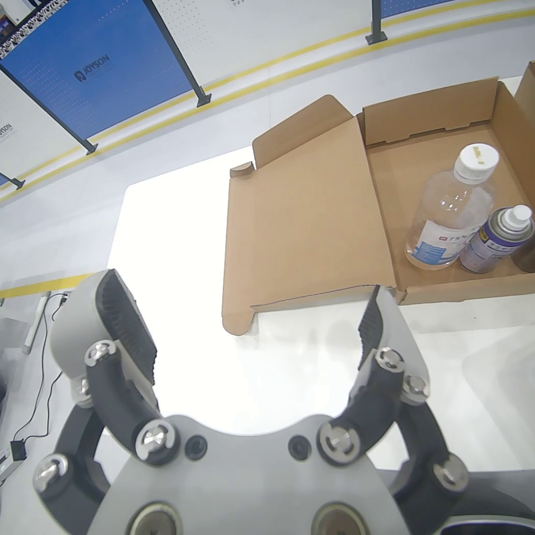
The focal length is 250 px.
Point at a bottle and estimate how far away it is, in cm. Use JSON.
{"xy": [448, 216], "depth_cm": 23.6}
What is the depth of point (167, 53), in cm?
193.8
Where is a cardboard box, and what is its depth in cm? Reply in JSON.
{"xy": [429, 129], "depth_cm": 40.0}
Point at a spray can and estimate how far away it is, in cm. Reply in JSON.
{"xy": [491, 239], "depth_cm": 25.3}
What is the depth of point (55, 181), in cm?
274.9
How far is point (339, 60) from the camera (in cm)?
177.1
